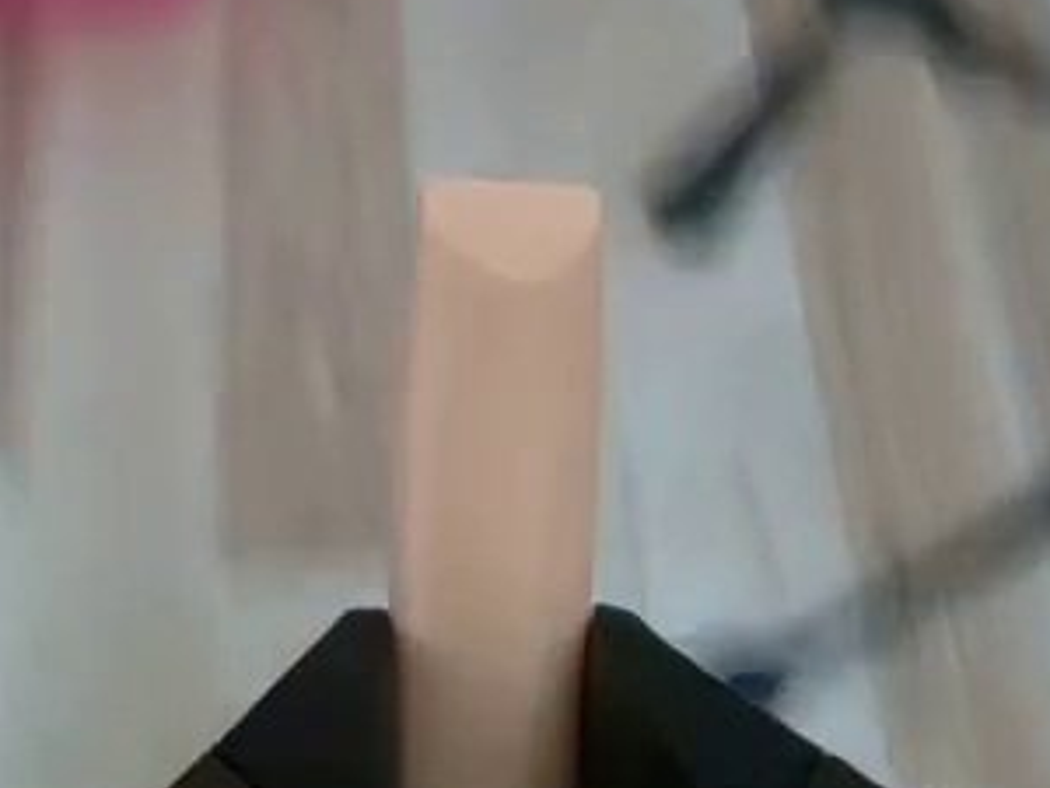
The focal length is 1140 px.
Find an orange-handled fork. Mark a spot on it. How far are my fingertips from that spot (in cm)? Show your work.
Where the fingertips would meet: at (476, 657), depth: about 10.9 cm
Orange-handled fork: at (498, 534), depth: about 9.8 cm
Forward = object depth - fingertip depth = 9.8 - 10.9 = -1.1 cm
Right of the fingertips: about 0.1 cm
Down from the fingertips: about -1.2 cm
Distance = sqrt(forward^2 + right^2 + down^2) = sqrt((-1.1)^2 + 0.1^2 + (-1.2)^2) = 1.6 cm
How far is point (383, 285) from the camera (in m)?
0.26
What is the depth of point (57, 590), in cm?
23.9
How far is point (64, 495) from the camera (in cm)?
24.7
